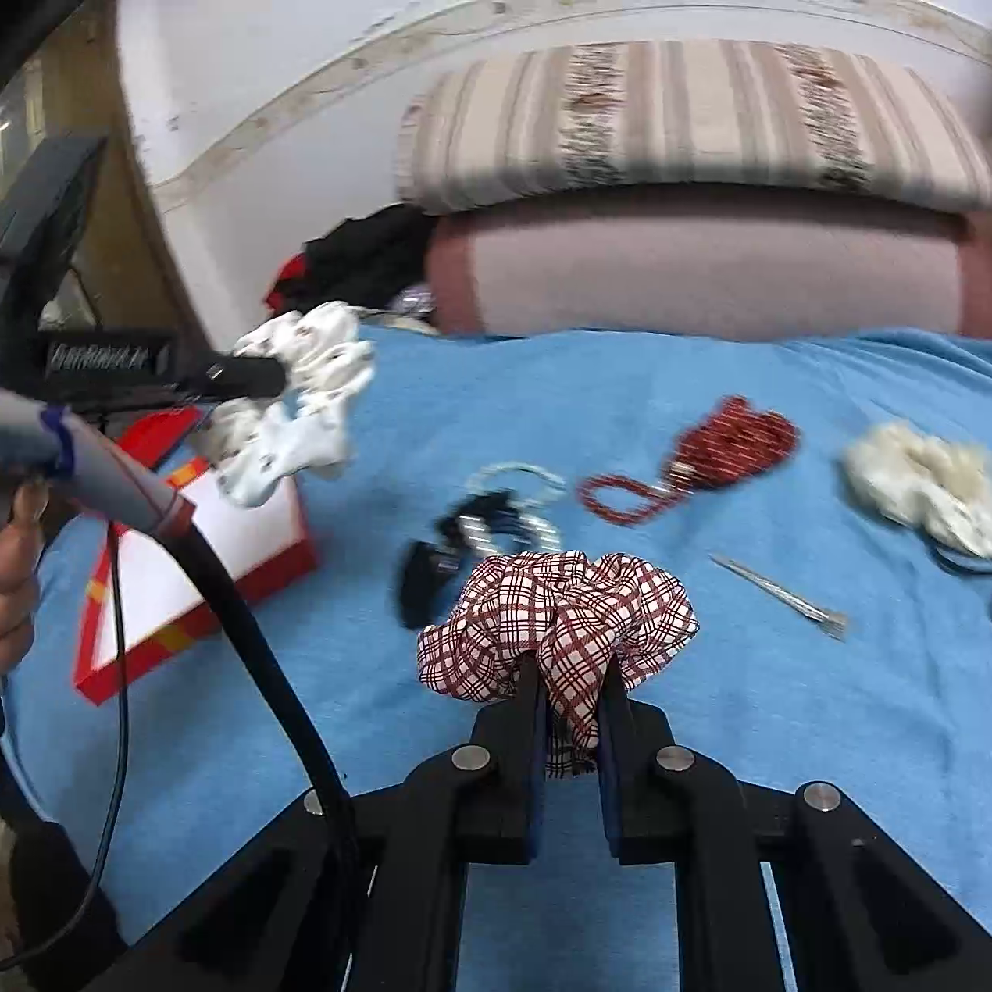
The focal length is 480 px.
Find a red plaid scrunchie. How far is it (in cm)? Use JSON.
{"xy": [565, 610], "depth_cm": 11.5}
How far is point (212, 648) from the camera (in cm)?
27.6
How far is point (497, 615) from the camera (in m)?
0.12
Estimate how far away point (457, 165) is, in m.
0.43
